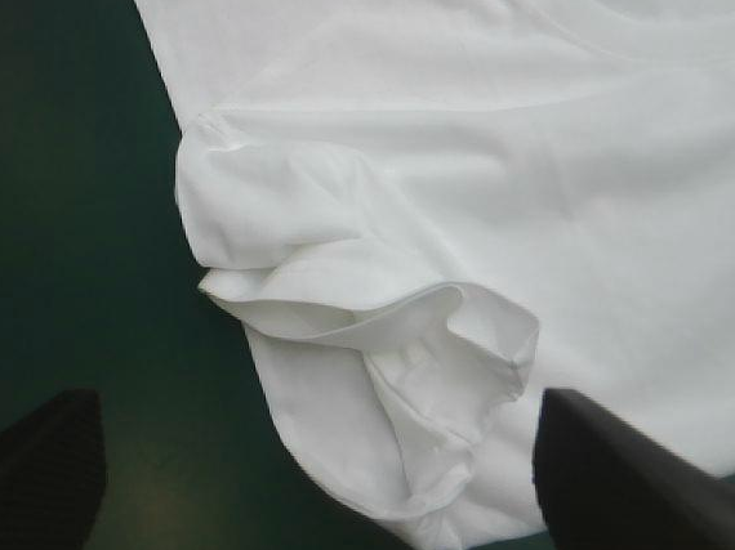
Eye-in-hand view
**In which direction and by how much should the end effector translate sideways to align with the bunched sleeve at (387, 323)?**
right 0.029 m

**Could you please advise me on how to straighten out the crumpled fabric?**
Please gently pinch the edge of the crumpled fabric and pull it outward, then smooth it flat.

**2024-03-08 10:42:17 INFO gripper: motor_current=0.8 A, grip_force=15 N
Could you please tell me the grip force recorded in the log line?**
The log line records a grip force of 15 N.

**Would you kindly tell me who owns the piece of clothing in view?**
Sorry, I can't tell from the photo.

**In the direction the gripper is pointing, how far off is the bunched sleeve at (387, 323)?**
roughly 0.141 m

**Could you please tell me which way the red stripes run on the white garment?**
The white garment actually looks plain, with no red stripes on it.

